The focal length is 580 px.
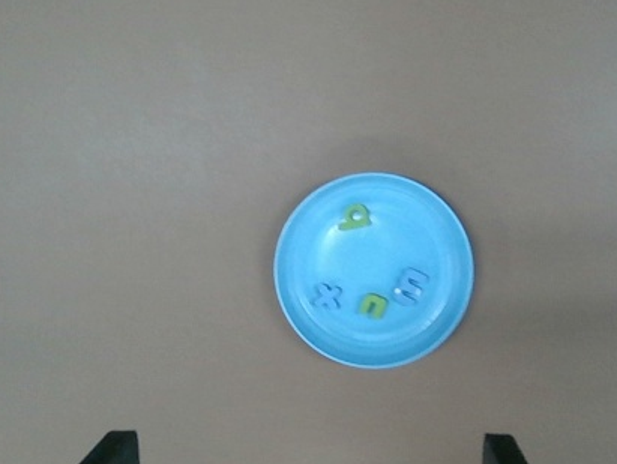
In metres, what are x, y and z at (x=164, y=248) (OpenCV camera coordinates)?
(-0.153, 0.018, 0.632)

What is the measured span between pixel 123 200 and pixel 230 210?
0.377 ft

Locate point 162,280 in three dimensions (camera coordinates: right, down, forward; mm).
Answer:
(-155, 52, 635)

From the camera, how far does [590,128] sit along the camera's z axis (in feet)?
1.868

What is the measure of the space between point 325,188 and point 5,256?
0.360m

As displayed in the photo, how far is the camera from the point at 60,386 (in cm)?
65.9

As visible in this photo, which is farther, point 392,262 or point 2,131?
point 2,131

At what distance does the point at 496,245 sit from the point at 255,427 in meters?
0.325

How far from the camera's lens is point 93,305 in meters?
0.646

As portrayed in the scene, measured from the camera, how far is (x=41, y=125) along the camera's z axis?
2.081 ft

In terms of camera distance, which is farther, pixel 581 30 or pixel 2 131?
pixel 2 131

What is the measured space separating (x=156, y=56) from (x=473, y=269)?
15.54 inches

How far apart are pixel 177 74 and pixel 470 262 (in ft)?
1.164

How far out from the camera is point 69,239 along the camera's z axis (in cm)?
64.2

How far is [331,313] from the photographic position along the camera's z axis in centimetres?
61.1

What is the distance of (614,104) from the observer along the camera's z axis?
0.565m

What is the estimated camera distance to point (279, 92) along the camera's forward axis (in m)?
0.603

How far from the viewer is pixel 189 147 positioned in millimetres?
619

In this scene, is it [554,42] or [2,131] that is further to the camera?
[2,131]

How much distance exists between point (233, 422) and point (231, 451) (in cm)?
3.3

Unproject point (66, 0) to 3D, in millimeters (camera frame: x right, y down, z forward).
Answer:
(-248, -238, 619)
